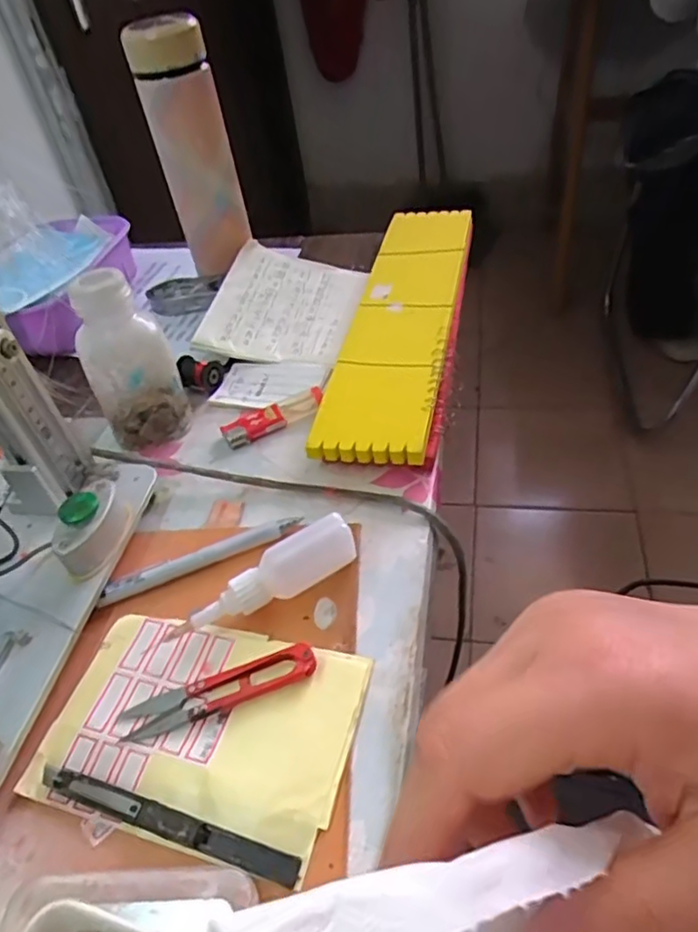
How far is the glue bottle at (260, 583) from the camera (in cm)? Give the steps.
Edges: (164, 638), (350, 527)
True size parallel to the image plane ≈ 12.2 cm
Size in pixels = √((350 - 164)² + (638 - 527)²) = 217 px
Focal length ≈ 630 px
Depth = focal length × true size / size in pixels = 630 × 12.2 / 217 = 35.4 cm
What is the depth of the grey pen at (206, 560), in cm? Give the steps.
Edges: (98, 599), (302, 519)
True size parallel to the image plane ≈ 13.6 cm
Size in pixels = √((302 - 98)² + (599 - 519)²) = 219 px
Depth = focal length × true size / size in pixels = 630 × 13.6 / 219 = 39.1 cm
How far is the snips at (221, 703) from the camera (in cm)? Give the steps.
Edges: (120, 737), (316, 662)
True size parallel to the image plane ≈ 10.9 cm
Size in pixels = √((316 - 120)² + (737 - 662)²) = 210 px
Depth = focal length × true size / size in pixels = 630 × 10.9 / 210 = 32.7 cm
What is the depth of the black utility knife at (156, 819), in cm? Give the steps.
Edges: (42, 775), (299, 876)
True size parallel to the image plane ≈ 12.6 cm
Size in pixels = √((299 - 42)² + (876 - 775)²) = 276 px
Depth = focal length × true size / size in pixels = 630 × 12.6 / 276 = 28.8 cm
